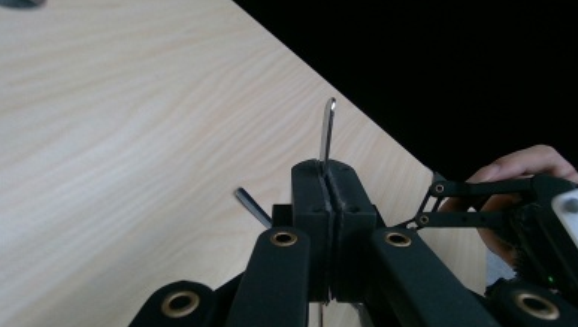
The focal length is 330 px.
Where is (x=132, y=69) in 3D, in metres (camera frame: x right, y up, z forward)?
(-0.139, 0.083, 0.287)

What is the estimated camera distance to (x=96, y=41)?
286mm

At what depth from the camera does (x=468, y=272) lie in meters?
0.34

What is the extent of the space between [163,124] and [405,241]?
0.790 ft

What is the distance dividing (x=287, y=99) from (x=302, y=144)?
0.221 feet

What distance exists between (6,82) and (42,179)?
0.08m

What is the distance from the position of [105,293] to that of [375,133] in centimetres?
34.6

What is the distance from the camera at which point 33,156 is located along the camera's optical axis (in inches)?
7.96

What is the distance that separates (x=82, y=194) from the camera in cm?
20.3

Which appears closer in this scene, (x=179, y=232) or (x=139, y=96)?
(x=179, y=232)

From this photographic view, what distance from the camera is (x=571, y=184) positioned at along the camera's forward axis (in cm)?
18.0

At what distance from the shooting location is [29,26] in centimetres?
26.0

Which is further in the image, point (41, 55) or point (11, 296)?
point (41, 55)

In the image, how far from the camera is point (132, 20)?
327 millimetres

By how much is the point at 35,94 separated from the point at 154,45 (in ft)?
0.41

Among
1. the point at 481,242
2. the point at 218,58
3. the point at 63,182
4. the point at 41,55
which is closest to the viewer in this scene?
the point at 63,182

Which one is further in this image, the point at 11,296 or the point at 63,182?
the point at 63,182

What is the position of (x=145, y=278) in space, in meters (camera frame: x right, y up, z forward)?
(-0.085, -0.068, 0.192)

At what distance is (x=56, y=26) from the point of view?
0.899ft

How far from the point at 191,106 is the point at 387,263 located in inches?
10.45

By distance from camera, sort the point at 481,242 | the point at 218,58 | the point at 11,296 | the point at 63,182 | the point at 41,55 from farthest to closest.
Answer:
the point at 481,242 → the point at 218,58 → the point at 41,55 → the point at 63,182 → the point at 11,296

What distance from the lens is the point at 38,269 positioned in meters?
0.17

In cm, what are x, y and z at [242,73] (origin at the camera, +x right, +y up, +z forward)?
(-5.2, 10.0, 36.4)
